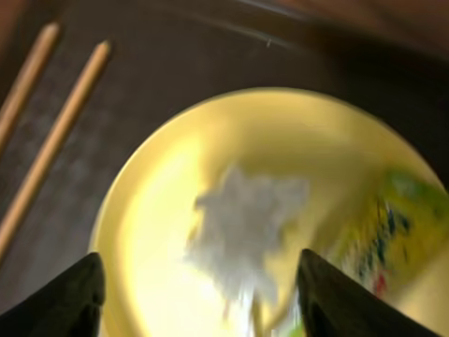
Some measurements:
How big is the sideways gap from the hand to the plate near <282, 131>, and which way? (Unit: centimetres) 5 right
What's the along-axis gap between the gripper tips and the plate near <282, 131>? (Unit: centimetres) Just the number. 10
